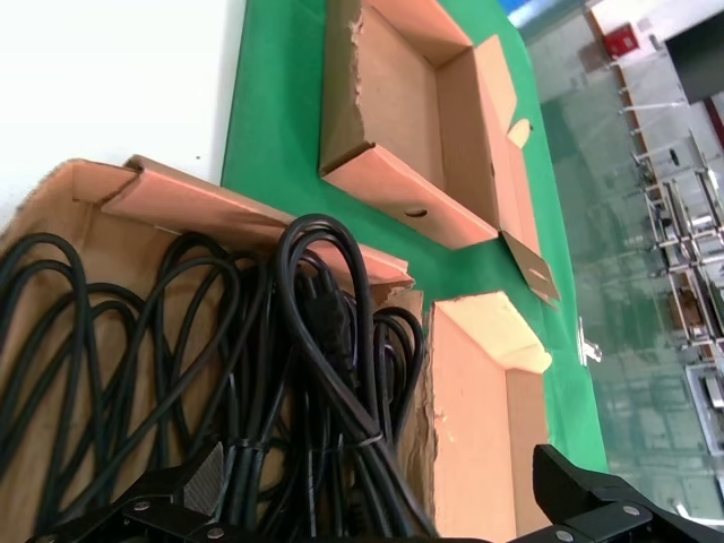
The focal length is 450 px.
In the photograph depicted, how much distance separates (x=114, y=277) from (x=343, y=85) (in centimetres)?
20.9

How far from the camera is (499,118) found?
0.61 m

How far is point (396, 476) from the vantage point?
21.0 cm

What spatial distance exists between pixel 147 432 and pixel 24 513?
0.150 ft

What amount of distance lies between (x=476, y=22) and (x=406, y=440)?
2.198 ft

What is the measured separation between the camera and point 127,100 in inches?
9.29

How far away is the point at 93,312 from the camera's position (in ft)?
0.62

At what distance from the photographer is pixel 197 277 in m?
0.23

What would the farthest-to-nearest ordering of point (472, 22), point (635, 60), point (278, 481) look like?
point (635, 60), point (472, 22), point (278, 481)

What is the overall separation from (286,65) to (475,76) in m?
0.24

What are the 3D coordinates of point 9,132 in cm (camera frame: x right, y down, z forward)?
(-15.5, -6.1, 19.1)

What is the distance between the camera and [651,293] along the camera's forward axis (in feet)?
13.55

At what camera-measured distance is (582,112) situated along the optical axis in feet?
14.42

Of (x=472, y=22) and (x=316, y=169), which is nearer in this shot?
(x=316, y=169)

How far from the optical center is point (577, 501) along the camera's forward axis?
0.385ft

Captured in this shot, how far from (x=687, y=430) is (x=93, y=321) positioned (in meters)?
4.43

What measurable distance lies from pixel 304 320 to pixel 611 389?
302.2cm

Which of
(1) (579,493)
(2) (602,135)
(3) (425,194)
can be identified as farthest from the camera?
(2) (602,135)

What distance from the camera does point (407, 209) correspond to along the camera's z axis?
0.37 meters

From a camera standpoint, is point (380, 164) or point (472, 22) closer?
point (380, 164)

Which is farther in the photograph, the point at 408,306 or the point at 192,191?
the point at 408,306

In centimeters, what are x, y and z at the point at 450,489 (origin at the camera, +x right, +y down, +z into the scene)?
(6.1, 15.1, 30.8)

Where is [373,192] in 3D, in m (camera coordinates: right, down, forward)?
(0.007, -0.062, 0.342)
